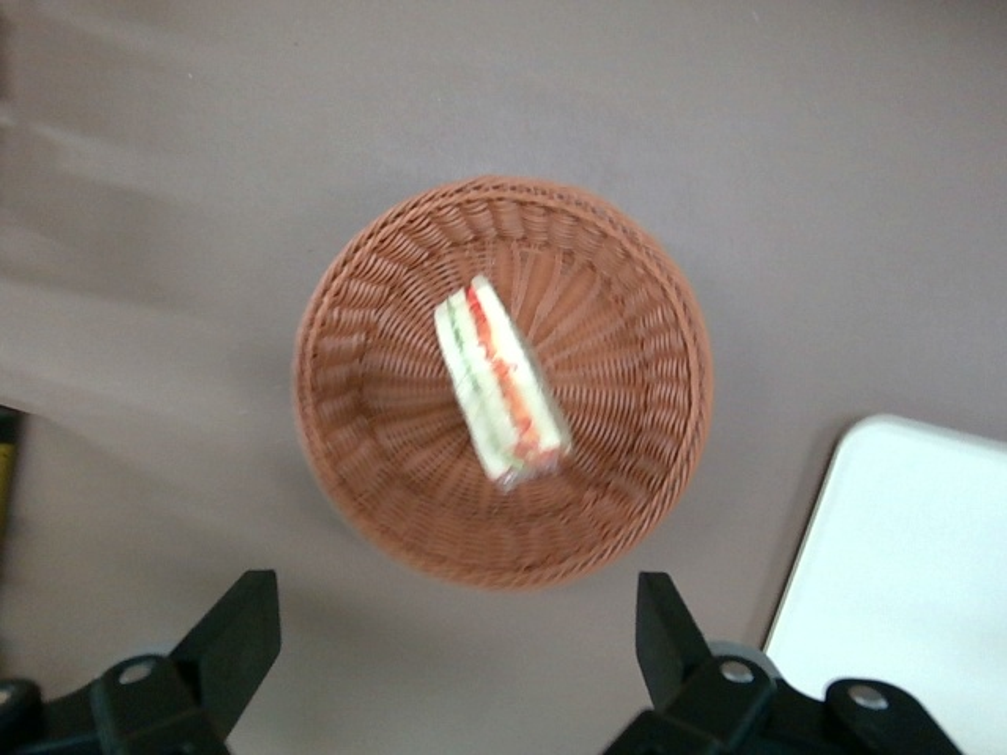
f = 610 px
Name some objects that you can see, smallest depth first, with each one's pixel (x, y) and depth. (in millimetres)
- wrapped sandwich: [518, 431]; 359 mm
- brown wicker basket: [616, 329]; 459 mm
- black and yellow object: [10, 420]; 480 mm
- white plastic board: [899, 578]; 499 mm

